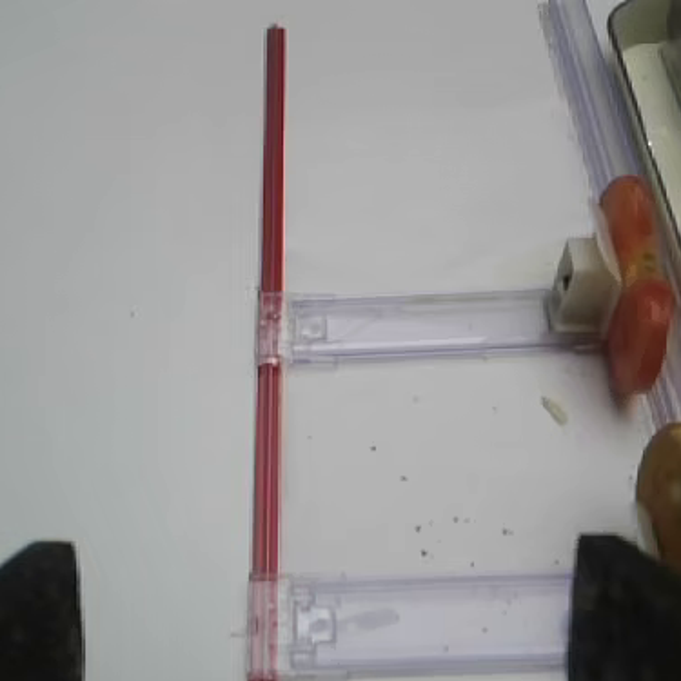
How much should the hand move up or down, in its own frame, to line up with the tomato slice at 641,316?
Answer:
The TCP, moving up or down in the gripper frame to center on the tomato slice at 641,316, needs to go 2.6cm down.
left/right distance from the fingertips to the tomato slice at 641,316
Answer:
For the tomato slice at 641,316: 12.4cm to the right.
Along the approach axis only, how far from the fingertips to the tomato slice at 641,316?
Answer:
22.4cm or so.
